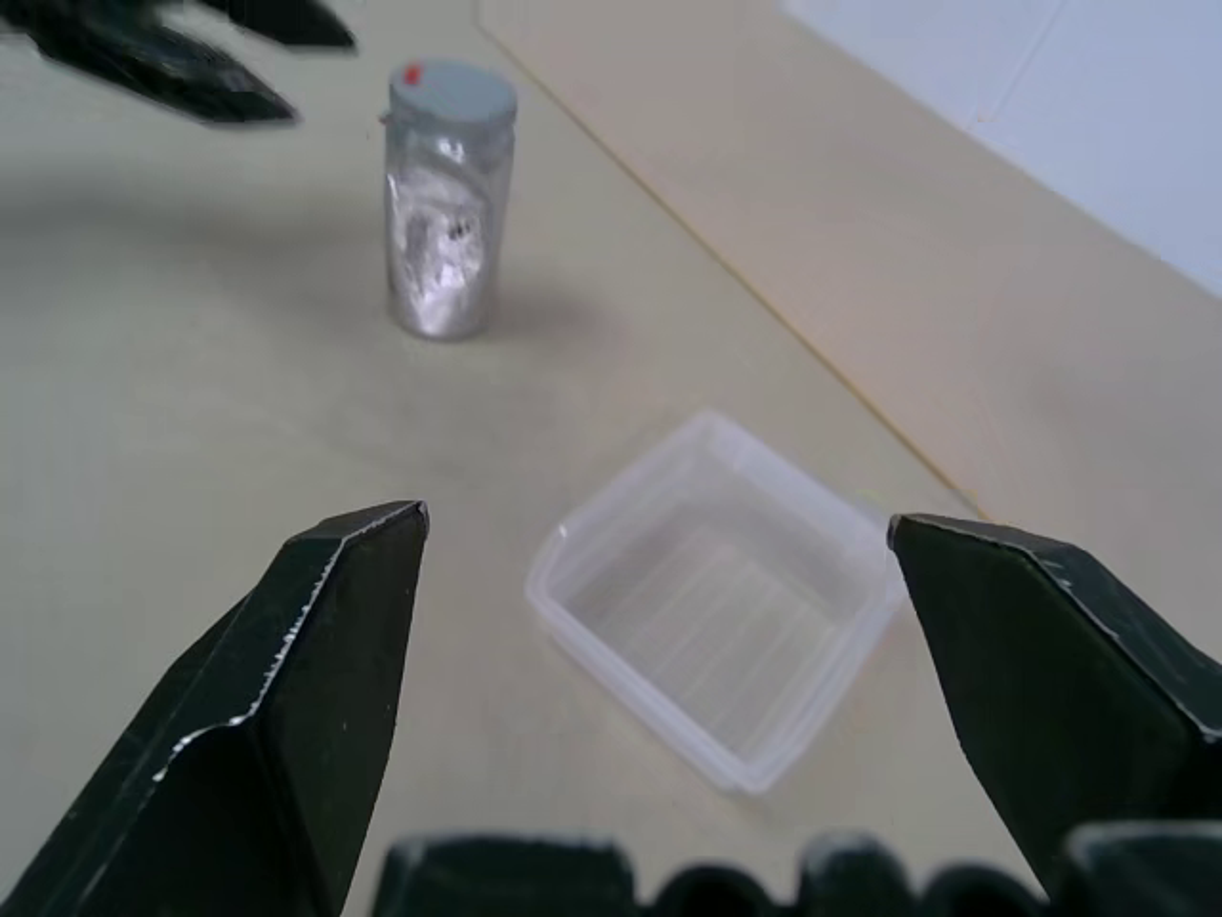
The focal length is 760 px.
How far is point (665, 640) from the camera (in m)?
0.28
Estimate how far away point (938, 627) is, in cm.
9.2
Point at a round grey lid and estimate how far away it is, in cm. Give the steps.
Location: (455, 94)
Opposite edges: (392, 80), (515, 108)
Size in the image = √((515 - 392)² + (108 - 80)²) = 126 px
True size ≈ 4.6 cm
Depth = focal length × true size / size in the image = 760 × 4.6 / 126 = 27.7 cm
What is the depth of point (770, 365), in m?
0.40
